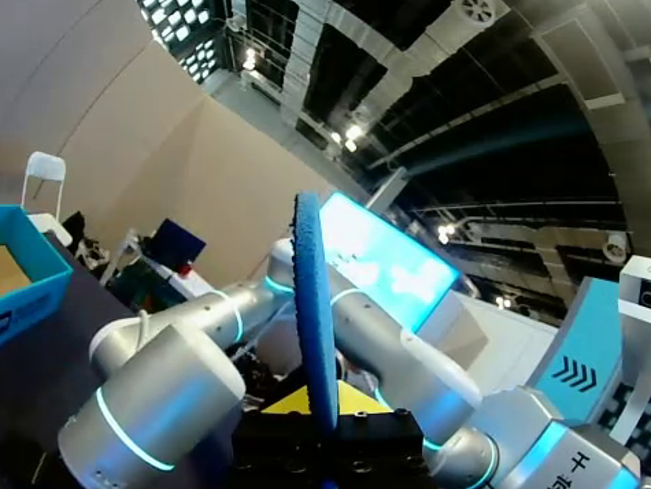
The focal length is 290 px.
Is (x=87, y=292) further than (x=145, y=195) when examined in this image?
No

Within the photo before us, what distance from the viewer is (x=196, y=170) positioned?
7.364 ft

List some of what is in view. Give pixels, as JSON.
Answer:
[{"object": "insole", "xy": [314, 304]}]

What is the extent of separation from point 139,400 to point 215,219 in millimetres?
2235

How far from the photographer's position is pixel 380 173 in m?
8.589

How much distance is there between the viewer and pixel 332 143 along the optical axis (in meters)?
7.950

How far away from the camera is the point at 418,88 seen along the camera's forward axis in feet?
16.173

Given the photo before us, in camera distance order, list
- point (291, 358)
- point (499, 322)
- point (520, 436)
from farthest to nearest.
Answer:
1. point (499, 322)
2. point (291, 358)
3. point (520, 436)

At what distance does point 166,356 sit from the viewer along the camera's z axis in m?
0.192

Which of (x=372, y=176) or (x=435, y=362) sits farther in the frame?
(x=372, y=176)

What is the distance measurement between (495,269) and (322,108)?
6.677 meters

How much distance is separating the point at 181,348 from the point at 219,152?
2379mm

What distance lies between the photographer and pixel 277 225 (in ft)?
7.475

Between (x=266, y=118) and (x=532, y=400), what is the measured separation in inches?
340.47

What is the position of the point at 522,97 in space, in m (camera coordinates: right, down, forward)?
(3.143, -2.477, 3.456)

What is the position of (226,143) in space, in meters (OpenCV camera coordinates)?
(-0.839, -0.879, 2.280)

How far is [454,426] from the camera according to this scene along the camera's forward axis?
26.7cm

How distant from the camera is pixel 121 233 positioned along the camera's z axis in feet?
7.060
